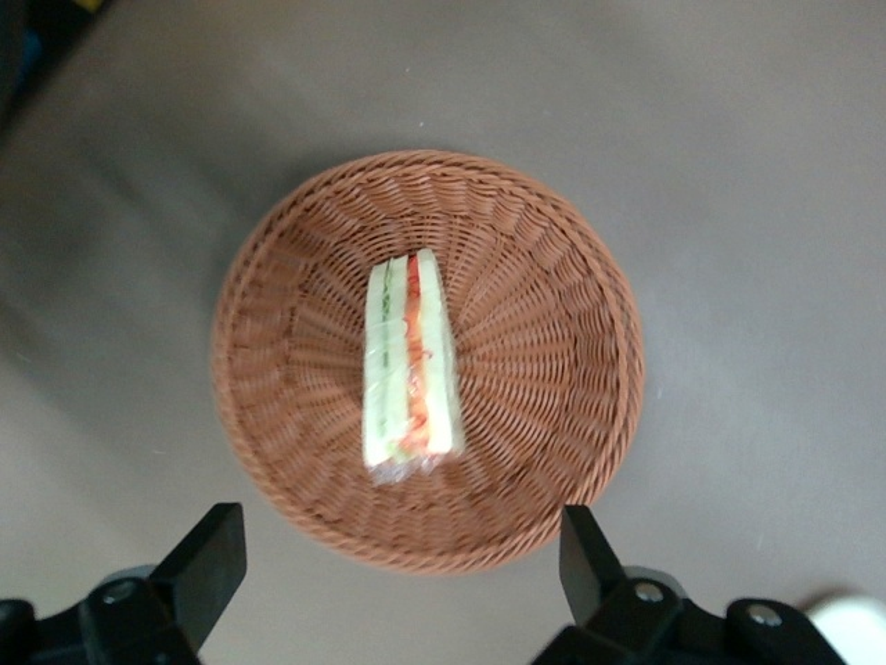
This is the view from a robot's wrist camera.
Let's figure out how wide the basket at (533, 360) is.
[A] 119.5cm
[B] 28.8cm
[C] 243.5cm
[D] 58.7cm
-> [B]
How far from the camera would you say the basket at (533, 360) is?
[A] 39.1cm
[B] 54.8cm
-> [A]
